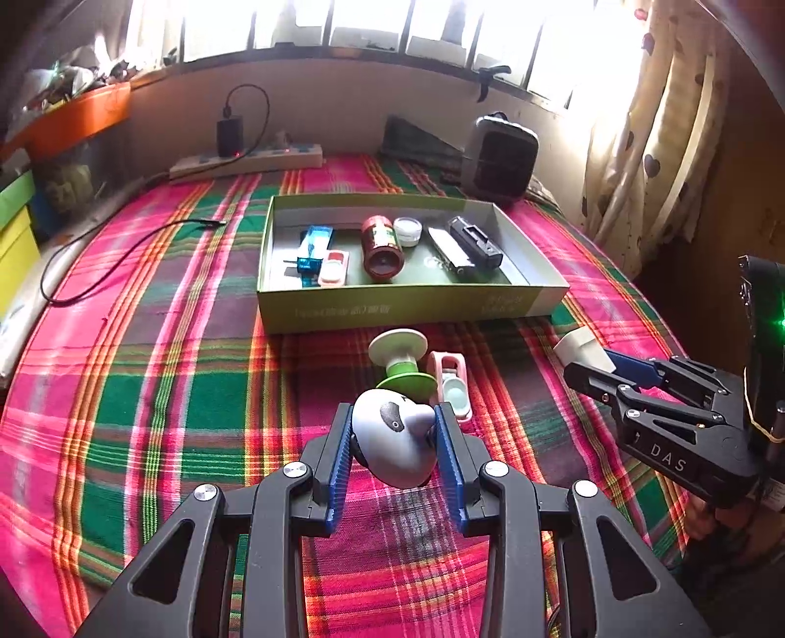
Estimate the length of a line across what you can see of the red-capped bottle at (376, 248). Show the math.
Physical size ≈ 2.9 cm
Edges: (362, 250), (400, 246)
Apparent size = √((400 − 362)² + (250 − 246)²) = 38 px
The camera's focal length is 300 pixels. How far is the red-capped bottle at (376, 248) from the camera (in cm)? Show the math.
Depth = focal length × physical size / apparent size = 300 × 2.9 / 38 = 22.9 cm
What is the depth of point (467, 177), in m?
0.415
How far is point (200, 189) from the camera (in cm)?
33.6
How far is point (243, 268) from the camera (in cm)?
22.8
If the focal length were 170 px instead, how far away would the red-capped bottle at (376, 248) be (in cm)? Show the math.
Depth = focal length × physical size / apparent size = 170 × 2.9 / 38 = 13.0 cm
